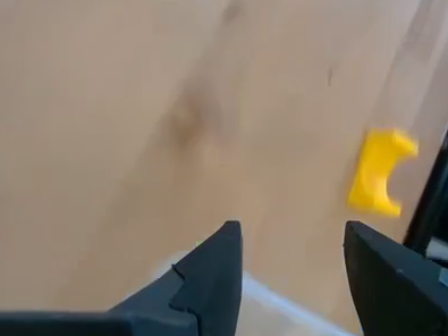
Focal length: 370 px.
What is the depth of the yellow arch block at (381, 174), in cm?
29.4
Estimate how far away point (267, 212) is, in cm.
27.3
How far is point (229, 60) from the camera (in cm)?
25.1
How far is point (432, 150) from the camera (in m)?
0.364
